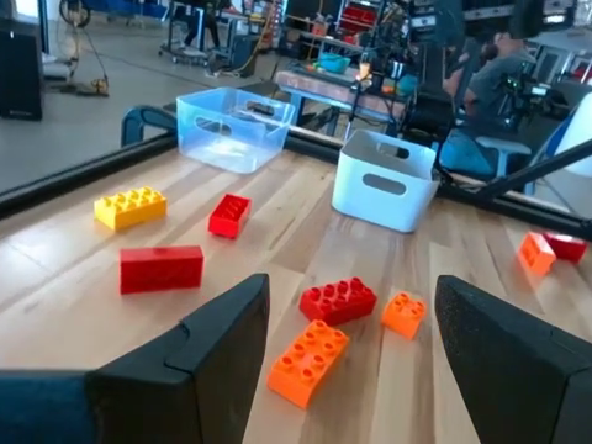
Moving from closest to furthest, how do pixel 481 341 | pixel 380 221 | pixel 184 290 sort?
pixel 481 341, pixel 184 290, pixel 380 221

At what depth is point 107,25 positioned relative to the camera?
526.9cm

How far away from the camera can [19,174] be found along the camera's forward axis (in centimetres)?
214.1

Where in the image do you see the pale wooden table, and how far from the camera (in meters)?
(37,267), 0.335 meters

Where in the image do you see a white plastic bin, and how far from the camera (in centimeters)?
[385, 181], 52.7 centimeters

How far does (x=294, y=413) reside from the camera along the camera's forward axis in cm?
26.0

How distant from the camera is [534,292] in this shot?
0.462 meters

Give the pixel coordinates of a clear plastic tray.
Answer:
(234, 130)

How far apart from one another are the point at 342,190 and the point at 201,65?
524.7 cm

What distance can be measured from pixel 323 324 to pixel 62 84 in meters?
4.020

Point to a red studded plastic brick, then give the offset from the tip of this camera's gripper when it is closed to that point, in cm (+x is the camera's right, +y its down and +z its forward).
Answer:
(339, 300), offset (2.0, 4.8, 23.5)

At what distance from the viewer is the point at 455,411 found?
28.4 cm

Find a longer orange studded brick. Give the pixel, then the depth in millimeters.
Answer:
(310, 361), 274 millimeters

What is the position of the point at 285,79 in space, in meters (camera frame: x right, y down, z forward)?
(-0.043, -0.618, 1.744)

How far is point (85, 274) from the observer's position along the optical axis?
0.339m

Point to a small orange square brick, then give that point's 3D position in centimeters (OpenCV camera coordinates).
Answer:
(402, 313), at (9.4, 8.1, 34.5)

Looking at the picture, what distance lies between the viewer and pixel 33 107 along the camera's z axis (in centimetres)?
283.8

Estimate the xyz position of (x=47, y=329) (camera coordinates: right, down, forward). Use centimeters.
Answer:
(-16.9, 7.4, 28.2)

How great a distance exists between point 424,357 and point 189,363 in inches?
12.22

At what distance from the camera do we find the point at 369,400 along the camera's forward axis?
27.9cm

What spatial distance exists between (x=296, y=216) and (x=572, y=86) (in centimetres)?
169.0

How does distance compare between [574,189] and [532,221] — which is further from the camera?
[574,189]

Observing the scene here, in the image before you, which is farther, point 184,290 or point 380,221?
point 380,221
